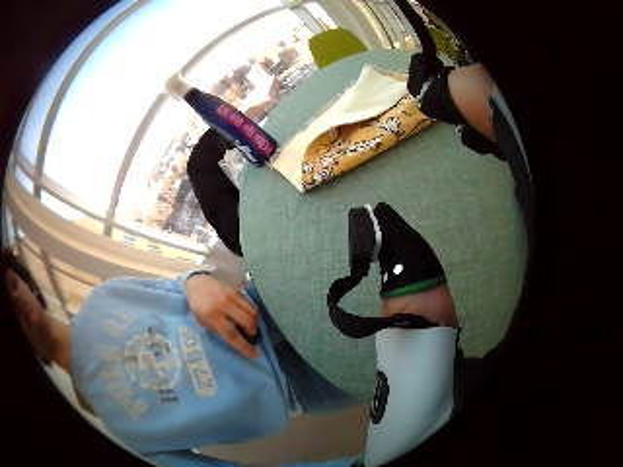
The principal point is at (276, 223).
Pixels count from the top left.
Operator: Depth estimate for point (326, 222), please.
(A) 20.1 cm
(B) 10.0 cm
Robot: (A)
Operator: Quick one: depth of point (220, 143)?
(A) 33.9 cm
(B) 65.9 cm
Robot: (B)
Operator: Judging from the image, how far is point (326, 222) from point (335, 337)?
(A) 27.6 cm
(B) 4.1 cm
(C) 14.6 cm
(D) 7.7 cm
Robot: (C)
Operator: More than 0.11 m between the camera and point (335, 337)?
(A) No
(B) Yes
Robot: (B)
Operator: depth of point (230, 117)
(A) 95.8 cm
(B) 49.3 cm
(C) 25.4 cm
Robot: (C)
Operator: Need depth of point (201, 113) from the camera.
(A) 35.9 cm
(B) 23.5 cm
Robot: (B)
